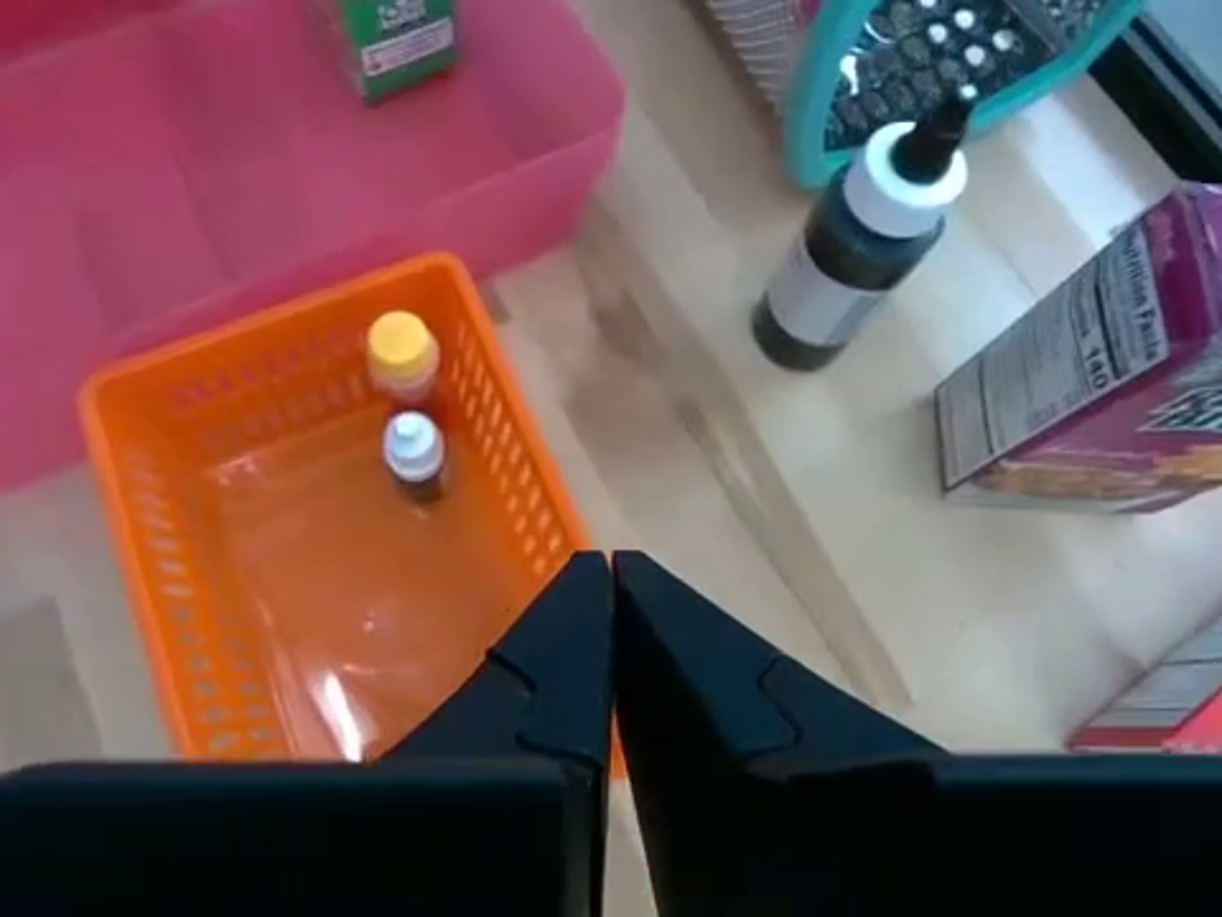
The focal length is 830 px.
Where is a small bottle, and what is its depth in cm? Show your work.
Location: (874, 225)
Opposite edges: (825, 193), (911, 268)
Span in pixels = √((911 - 825)² + (268 - 193)²) = 114 px
Physical span ≈ 3.2 cm
Distance from the camera = focal length · physical span / span in pixels = 830 · 3.2 / 114 = 23.3 cm
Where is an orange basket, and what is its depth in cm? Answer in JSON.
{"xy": [327, 594], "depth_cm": 26.4}
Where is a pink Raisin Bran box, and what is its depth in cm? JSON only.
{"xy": [1174, 378], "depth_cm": 18.5}
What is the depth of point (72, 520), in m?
0.27
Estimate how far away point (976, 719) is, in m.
0.26
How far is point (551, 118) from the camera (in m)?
0.30
